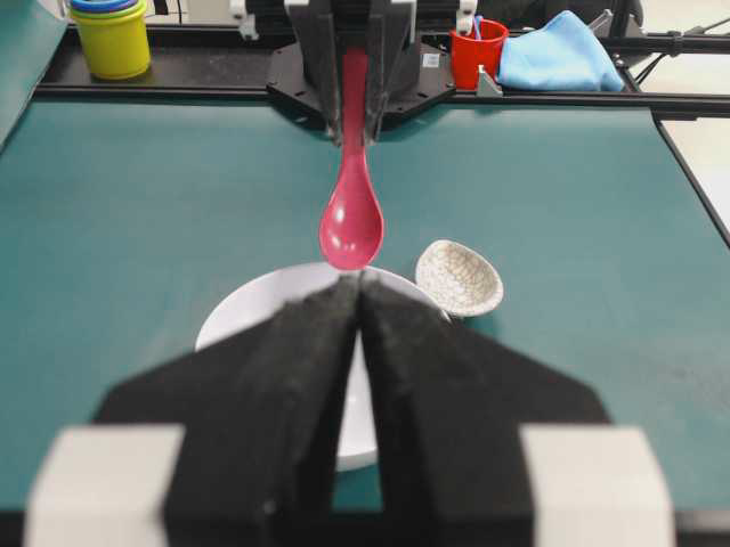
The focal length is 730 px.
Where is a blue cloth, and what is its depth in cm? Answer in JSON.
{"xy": [562, 55], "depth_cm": 78.3}
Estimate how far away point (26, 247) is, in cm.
55.0
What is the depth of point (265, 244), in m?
0.561
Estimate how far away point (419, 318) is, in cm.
9.3
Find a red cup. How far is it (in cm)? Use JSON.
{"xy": [478, 52], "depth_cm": 74.7}
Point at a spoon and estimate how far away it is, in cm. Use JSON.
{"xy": [351, 222], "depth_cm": 33.2}
